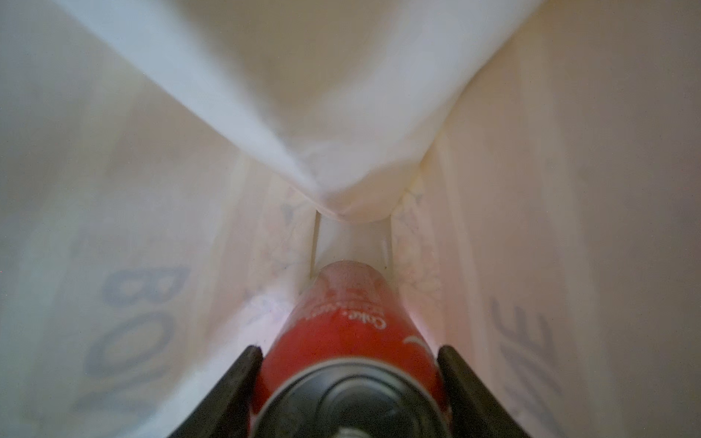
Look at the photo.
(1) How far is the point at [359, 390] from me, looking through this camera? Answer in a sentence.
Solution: The point at [359, 390] sits 62 millimetres from the camera.
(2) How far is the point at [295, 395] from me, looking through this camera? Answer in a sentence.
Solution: The point at [295, 395] sits 61 millimetres from the camera.
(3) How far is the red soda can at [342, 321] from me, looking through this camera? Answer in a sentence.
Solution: The red soda can at [342, 321] sits 72 millimetres from the camera.
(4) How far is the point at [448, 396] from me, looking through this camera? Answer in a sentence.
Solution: The point at [448, 396] sits 78 millimetres from the camera.
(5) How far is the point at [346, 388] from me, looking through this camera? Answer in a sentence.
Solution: The point at [346, 388] sits 62 millimetres from the camera.
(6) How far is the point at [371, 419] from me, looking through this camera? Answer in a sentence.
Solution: The point at [371, 419] sits 62 millimetres from the camera.
